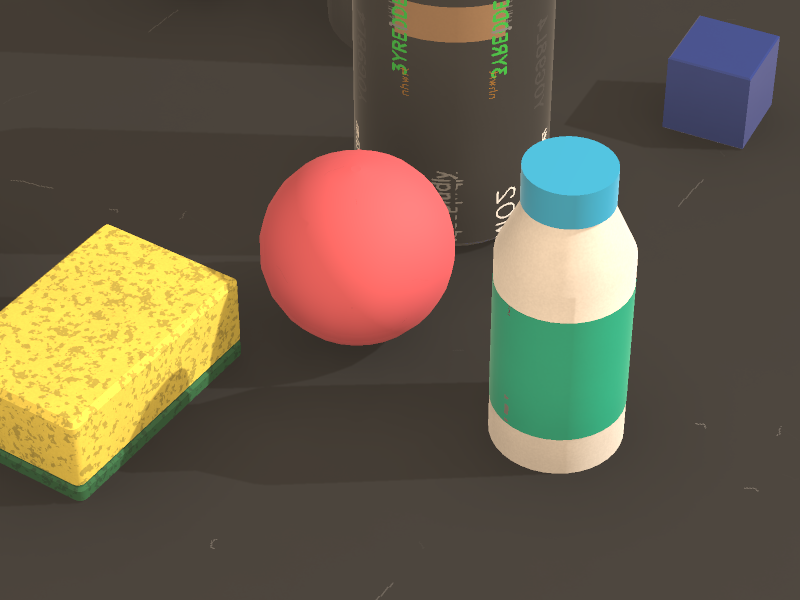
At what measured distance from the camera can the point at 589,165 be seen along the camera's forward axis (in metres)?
0.717

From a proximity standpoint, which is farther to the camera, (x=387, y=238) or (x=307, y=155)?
(x=307, y=155)

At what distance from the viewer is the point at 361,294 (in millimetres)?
777

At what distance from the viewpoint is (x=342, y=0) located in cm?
94.8

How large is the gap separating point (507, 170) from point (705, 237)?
0.081 metres

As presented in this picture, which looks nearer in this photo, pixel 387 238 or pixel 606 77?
pixel 387 238

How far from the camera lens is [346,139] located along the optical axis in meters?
0.910

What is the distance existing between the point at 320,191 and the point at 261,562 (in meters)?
0.126

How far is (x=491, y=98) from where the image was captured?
0.813m

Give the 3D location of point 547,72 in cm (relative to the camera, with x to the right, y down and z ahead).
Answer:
(5.2, -8.0, 83.0)

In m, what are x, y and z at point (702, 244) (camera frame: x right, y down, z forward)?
(0.110, -0.020, 0.860)

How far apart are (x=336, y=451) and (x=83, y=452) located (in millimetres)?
85

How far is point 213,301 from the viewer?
785mm

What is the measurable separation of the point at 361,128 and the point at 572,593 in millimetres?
202

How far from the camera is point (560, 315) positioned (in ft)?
2.381

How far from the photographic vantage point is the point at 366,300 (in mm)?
778

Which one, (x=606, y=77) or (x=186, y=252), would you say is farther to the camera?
(x=606, y=77)
